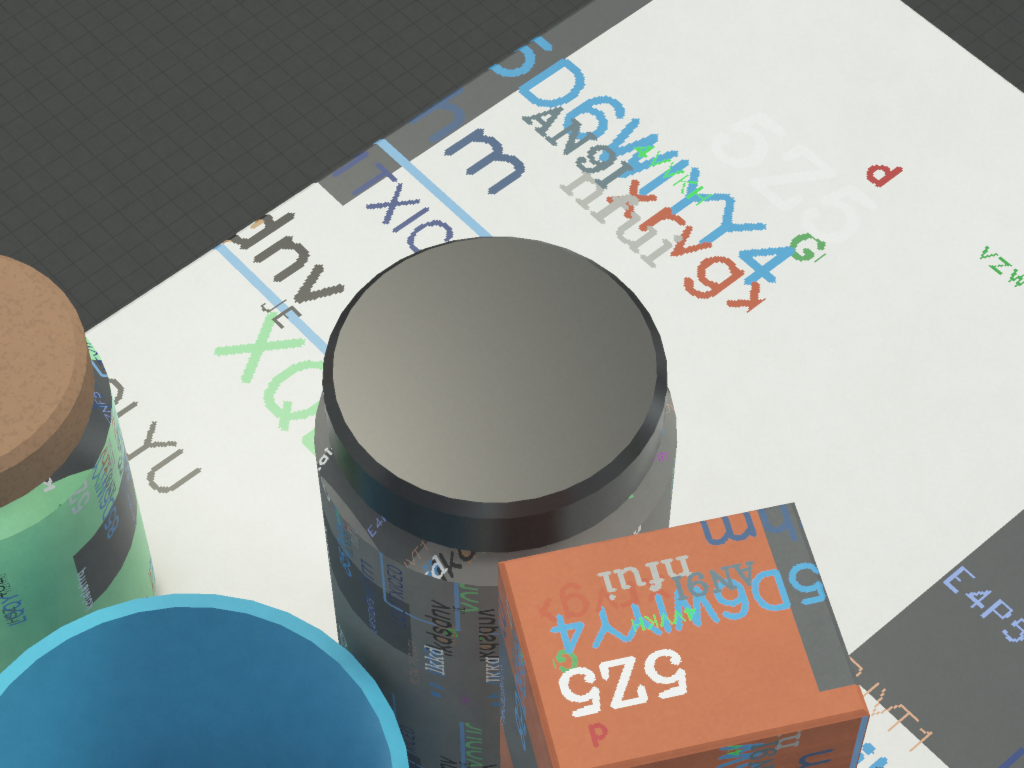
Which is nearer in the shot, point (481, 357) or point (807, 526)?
point (481, 357)

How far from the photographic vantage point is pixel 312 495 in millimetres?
585

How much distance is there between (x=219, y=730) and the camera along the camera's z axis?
0.511 m

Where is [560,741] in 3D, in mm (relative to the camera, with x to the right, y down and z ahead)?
(7, 49, 333)

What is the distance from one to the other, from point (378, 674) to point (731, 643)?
0.144 m

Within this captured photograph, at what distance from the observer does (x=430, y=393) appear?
0.425 m

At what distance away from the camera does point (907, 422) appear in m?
0.597

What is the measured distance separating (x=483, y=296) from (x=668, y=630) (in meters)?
0.110

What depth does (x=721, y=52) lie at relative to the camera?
2.187ft

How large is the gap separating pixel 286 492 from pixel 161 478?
0.030 metres

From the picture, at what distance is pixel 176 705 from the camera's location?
1.643ft

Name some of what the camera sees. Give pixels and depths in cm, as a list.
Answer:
- jar (478, 461): 41.7 cm

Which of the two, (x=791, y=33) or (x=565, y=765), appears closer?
(x=565, y=765)

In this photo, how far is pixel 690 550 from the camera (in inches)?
13.79

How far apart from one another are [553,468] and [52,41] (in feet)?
3.778

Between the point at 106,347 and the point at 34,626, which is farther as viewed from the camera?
the point at 106,347

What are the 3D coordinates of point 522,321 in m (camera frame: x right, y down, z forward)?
(0.002, -0.011, 0.434)

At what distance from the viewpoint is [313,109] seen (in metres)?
1.476
